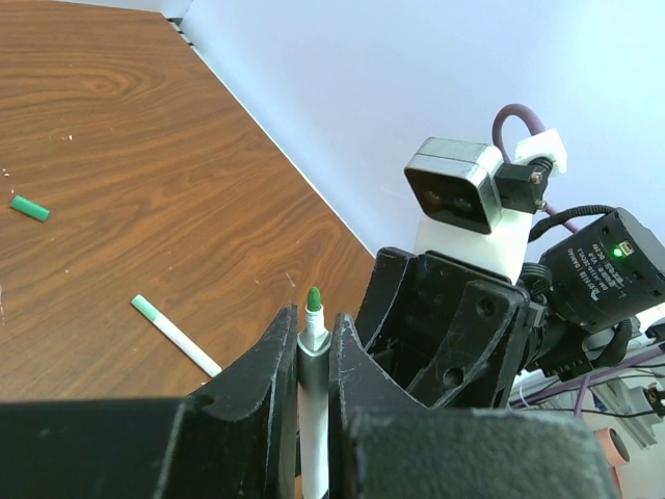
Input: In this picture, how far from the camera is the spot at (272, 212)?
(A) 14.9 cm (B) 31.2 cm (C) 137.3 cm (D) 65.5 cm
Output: (D) 65.5 cm
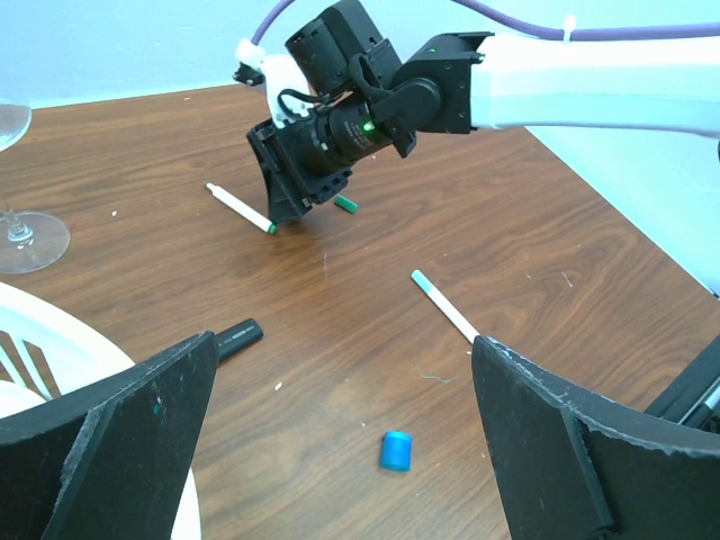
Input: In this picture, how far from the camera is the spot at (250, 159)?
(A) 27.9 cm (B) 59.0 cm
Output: (B) 59.0 cm
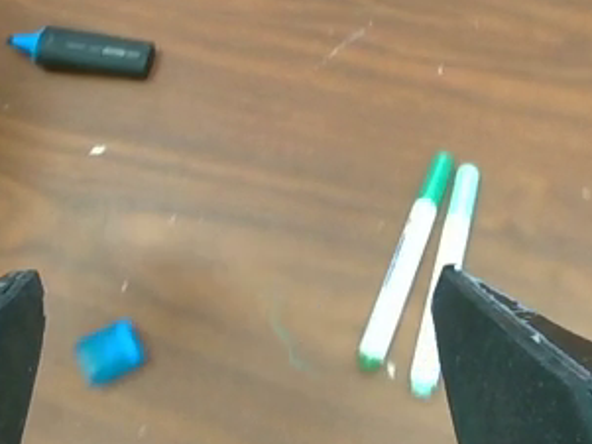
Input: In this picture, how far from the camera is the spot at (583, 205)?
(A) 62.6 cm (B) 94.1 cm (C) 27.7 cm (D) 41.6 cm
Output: (D) 41.6 cm
